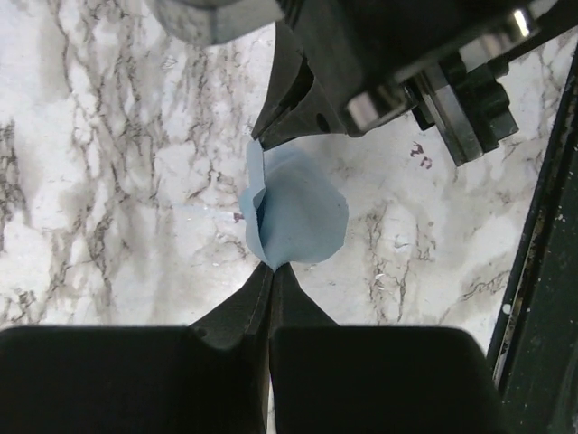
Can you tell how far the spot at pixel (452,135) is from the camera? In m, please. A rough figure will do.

Its depth is about 0.08 m.

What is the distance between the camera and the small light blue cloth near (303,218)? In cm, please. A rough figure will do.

Looks like 16 cm.

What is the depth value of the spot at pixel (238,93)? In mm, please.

Close to 244 mm.

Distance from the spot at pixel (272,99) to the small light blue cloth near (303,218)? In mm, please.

They're about 53 mm apart.

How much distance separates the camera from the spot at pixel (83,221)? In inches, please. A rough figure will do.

10 in or so.

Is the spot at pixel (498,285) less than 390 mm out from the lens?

yep

